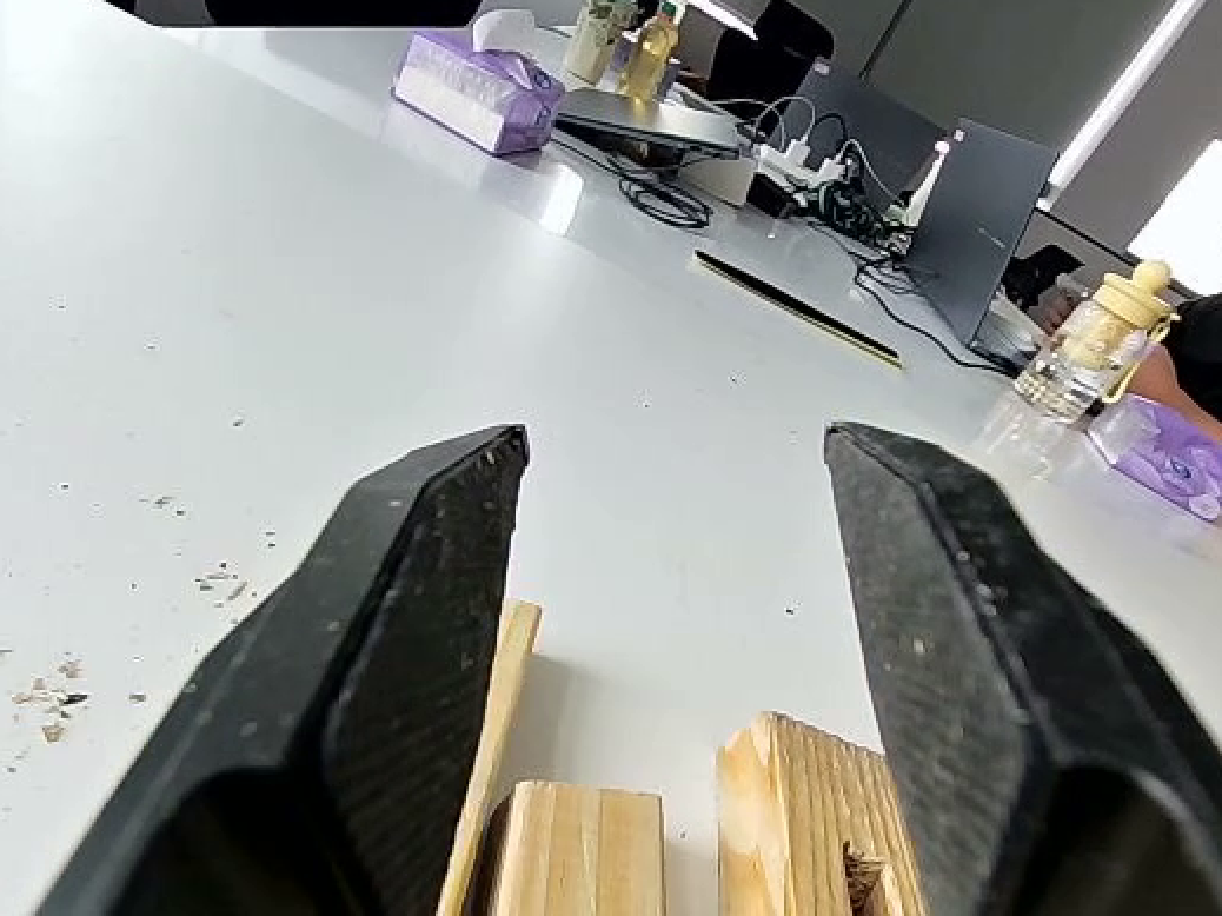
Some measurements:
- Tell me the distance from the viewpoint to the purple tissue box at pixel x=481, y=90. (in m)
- I'd estimate 0.567m.
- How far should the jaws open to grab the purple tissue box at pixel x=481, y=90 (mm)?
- It's about 73mm across.
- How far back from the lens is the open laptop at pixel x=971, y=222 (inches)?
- Estimated at 36.5in.
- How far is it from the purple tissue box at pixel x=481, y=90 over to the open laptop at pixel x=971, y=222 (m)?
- Around 0.654m, point to point.
